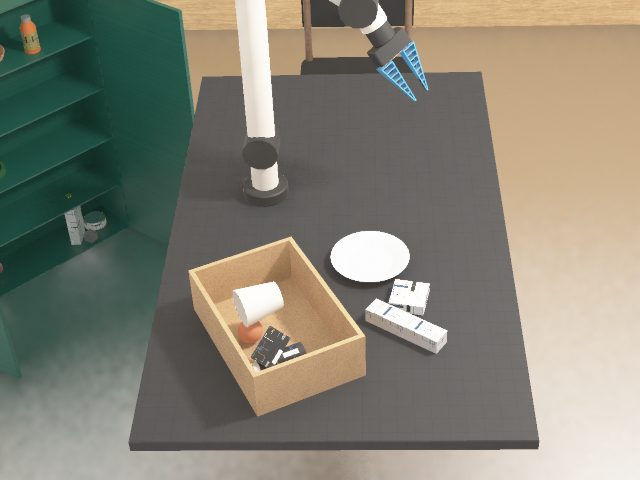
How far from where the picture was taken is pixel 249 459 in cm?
349.1

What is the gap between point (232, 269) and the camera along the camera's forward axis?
2666 mm

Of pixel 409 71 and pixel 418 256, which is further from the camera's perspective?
pixel 409 71

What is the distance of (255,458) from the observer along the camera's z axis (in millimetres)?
3494

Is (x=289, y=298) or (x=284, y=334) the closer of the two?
(x=284, y=334)

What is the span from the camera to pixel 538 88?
5.048 metres

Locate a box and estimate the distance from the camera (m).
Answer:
(409, 296), 2.663 m

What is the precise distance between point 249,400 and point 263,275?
0.374 meters

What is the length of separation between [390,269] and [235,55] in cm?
281.7

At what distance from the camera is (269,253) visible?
2.689 meters

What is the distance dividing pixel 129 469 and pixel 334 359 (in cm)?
128.9

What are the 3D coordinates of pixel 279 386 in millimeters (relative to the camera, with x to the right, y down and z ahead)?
(-85, 309, 2406)

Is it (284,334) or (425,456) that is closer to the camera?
(284,334)

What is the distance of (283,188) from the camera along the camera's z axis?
299.3 centimetres

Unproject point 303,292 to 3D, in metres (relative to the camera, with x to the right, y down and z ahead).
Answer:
(-0.039, 0.125, 2.715)

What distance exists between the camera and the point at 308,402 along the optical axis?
2.456 meters

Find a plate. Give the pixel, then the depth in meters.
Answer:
[370, 256], 2.816 meters

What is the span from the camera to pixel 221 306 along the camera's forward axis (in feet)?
8.848

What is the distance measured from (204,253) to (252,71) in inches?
18.43
